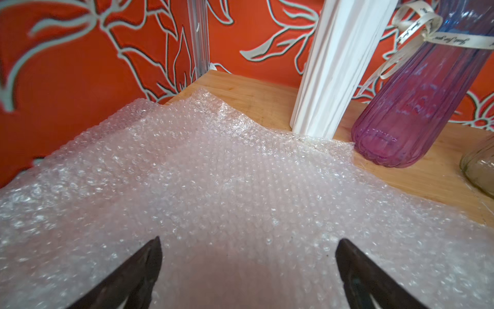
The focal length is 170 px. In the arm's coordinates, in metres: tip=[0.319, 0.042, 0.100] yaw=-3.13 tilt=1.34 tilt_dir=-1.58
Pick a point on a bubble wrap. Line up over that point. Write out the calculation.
Bubble wrap: at (249, 197)
Spot straight below the gripper: (242, 287)
Gap right in the image ≈ 0.006 m
Gap up in the image ≈ 0.077 m
Image right, in the arm's axes = (cos(yaw), sin(yaw)) = (cos(-3.13), sin(-3.13)) = (-1.000, -0.012)
Image up, in the arm's axes = (-sin(yaw), cos(yaw)) = (0.012, -1.000)
Move = gap right · image right + gap up · image up = 0.006 · (-1.000, -0.012) + 0.077 · (0.012, -1.000) = (-0.005, -0.077) m
Goal = tip + move = (0.319, 0.042) + (-0.005, -0.077) = (0.314, -0.035) m
Distance to move = √((-0.005)² + (-0.077)²) = 0.077 m
Lined up already (within 0.02 m)? 0.077 ≥ 0.02, so no
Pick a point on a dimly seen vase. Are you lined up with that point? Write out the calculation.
Dimly seen vase: at (397, 129)
Spot straight below the gripper: (242, 287)
Gap right in the image ≈ 0.209 m
Gap up in the image ≈ 0.160 m
Image right, in the arm's axes = (cos(yaw), sin(yaw)) = (cos(-3.13), sin(-3.13)) = (-1.000, -0.012)
Image up, in the arm's axes = (-sin(yaw), cos(yaw)) = (0.012, -1.000)
Move = gap right · image right + gap up · image up = 0.209 · (-1.000, -0.012) + 0.160 · (0.012, -1.000) = (-0.207, -0.163) m
Goal = tip + move = (0.319, 0.042) + (-0.207, -0.163) = (0.112, -0.121) m
Distance to move = √((-0.207)² + (-0.163)²) = 0.263 m
Lined up (within 0.02 m)? 0.263 ≥ 0.02, so no
